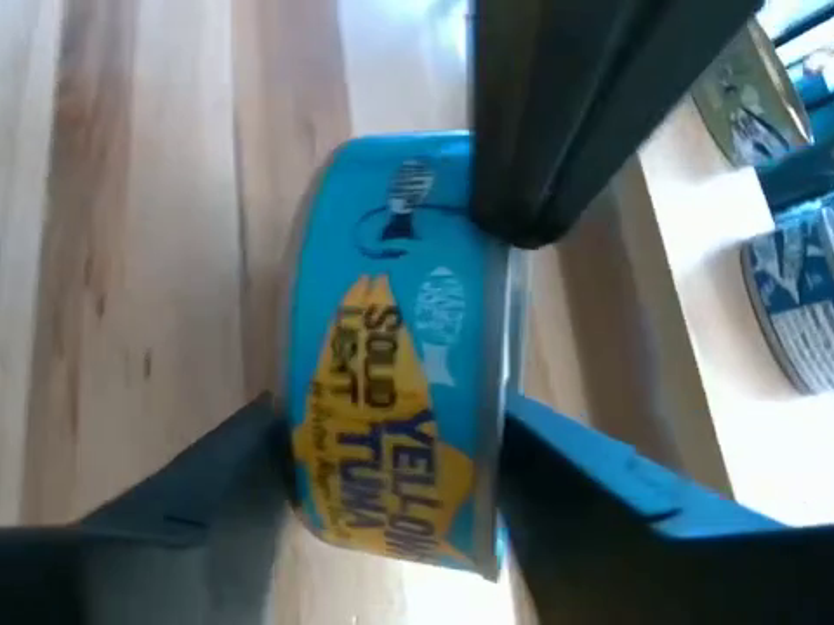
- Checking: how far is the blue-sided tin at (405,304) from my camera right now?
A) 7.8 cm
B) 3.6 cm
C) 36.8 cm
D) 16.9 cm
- A) 7.8 cm
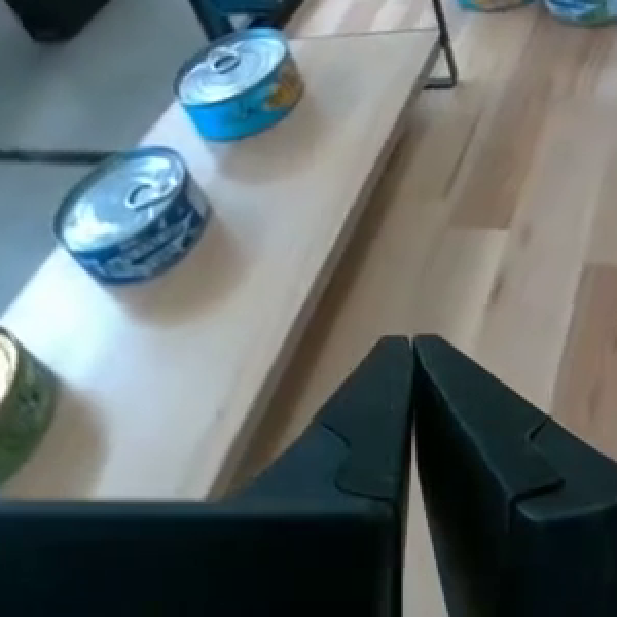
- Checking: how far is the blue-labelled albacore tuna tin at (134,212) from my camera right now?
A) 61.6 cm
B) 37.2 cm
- B) 37.2 cm
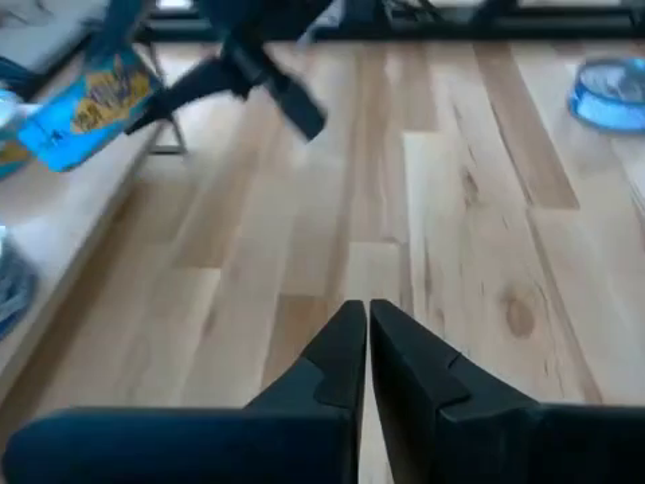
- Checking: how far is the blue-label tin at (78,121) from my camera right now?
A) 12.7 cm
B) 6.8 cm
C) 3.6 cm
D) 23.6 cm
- D) 23.6 cm
